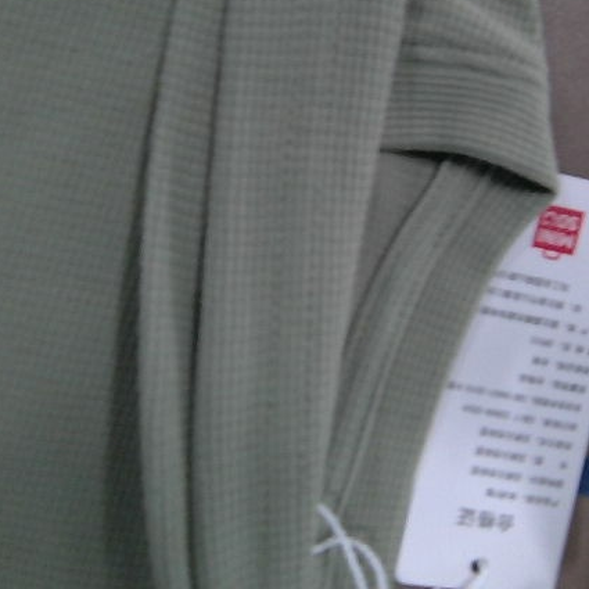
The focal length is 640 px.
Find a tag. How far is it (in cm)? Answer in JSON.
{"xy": [505, 451], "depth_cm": 15.2}
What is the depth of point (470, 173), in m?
0.142
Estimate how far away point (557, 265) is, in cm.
15.0
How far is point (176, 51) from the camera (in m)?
0.130
